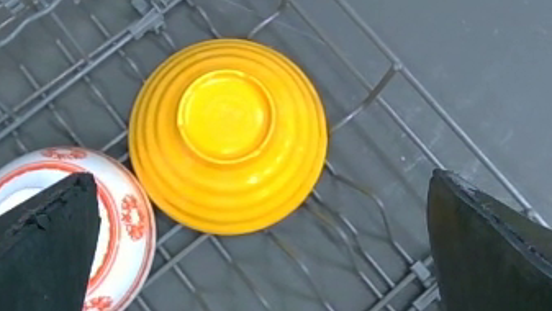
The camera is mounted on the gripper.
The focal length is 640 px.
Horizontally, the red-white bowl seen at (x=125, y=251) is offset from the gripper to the left.
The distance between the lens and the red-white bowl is 35.8 centimetres.
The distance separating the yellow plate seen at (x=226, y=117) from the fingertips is 21.8 centimetres.
